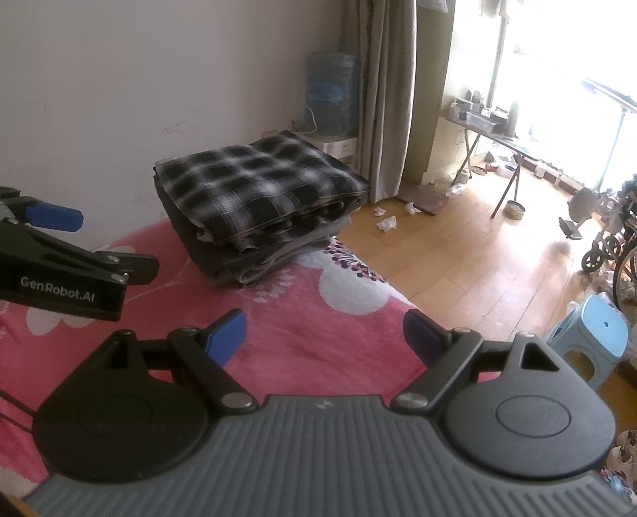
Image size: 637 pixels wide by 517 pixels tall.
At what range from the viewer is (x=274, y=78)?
3.794 ft

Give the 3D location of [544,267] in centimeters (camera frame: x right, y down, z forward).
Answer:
(132.7, 8.8, 137.0)

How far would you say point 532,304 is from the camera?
3.779ft

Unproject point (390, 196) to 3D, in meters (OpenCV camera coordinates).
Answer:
(0.393, -0.313, 1.581)

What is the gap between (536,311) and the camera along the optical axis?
1.114 metres

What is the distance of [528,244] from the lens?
153.3 centimetres

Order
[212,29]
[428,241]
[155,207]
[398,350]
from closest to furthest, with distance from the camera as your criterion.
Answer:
[398,350]
[212,29]
[155,207]
[428,241]

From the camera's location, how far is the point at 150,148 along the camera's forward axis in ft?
3.247

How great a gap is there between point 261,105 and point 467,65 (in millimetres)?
1238

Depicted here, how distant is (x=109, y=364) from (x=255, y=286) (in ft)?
1.117

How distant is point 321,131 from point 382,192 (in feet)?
1.645

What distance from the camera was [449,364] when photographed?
6.8cm

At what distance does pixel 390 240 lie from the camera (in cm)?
148.4

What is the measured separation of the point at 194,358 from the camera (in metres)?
0.069

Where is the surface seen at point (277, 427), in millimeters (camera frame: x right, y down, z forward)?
(-8, 33, 49)

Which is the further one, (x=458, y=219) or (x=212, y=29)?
(x=458, y=219)

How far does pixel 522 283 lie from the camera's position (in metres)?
1.268

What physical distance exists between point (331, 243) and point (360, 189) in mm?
117

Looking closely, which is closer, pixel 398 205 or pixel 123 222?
pixel 123 222

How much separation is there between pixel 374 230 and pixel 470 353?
148.3 centimetres

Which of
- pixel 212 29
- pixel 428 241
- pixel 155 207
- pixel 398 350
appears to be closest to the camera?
pixel 398 350

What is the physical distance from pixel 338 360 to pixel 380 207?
1381mm

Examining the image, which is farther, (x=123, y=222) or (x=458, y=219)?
(x=458, y=219)
